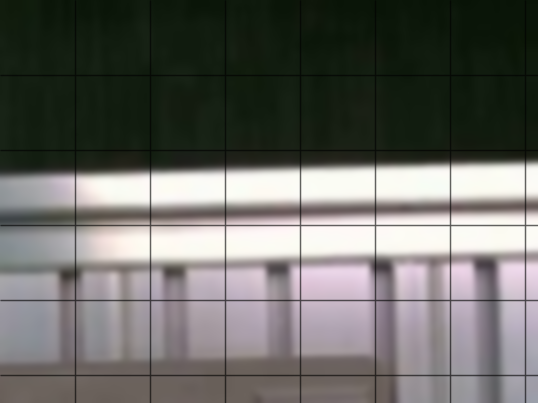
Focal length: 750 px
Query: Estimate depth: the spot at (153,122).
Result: 112.4 centimeters
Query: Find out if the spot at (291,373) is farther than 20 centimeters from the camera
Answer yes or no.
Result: yes
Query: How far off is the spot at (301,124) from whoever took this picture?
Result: 111.8 centimeters
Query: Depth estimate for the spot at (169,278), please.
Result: 28.9 centimeters
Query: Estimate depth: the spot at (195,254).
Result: 28.7 centimeters
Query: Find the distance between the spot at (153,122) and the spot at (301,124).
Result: 21.7 centimeters
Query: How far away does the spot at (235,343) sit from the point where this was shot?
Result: 28.1 centimeters
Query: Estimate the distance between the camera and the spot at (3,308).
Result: 28.6 centimeters
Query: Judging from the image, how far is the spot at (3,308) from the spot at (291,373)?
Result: 11.3 centimeters
